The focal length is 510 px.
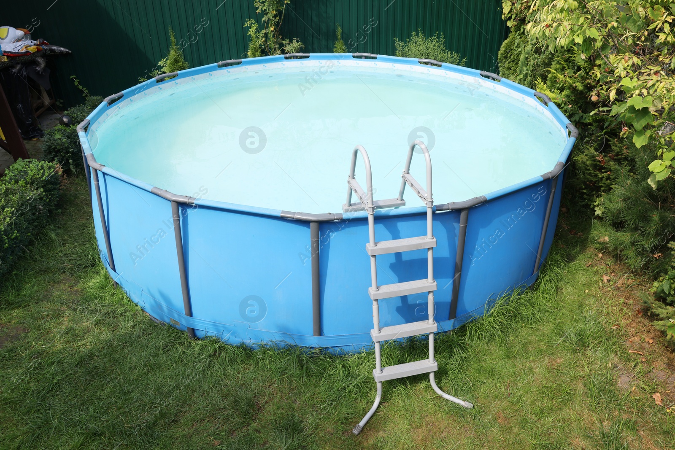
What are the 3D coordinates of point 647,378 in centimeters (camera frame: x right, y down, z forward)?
(224, 111, 367)

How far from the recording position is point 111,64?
29.0 feet

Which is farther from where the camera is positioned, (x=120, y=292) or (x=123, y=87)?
(x=123, y=87)

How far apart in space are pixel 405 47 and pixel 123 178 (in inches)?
268

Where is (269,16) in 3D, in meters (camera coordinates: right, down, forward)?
(-1.16, -3.57, 8.69)

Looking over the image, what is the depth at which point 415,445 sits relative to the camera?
3.18 m

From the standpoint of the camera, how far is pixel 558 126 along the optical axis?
16.9 feet

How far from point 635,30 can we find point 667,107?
601 millimetres

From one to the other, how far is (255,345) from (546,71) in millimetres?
5149

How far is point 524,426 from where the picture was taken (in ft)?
10.8

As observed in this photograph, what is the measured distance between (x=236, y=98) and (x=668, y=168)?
4.97 m

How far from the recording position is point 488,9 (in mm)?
9156

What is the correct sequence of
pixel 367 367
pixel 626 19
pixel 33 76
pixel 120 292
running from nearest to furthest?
pixel 626 19, pixel 367 367, pixel 120 292, pixel 33 76

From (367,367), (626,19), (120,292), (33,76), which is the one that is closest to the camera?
(626,19)

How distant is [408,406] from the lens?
11.2ft

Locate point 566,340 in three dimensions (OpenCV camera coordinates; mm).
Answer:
(1765, 887, 3916)

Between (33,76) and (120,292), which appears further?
(33,76)

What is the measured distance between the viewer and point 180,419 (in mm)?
3303

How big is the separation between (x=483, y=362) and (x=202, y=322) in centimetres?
210

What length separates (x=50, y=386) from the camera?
352cm

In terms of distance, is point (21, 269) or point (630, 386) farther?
point (21, 269)

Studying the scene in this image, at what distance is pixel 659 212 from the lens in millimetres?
3984

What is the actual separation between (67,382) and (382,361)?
7.28 ft
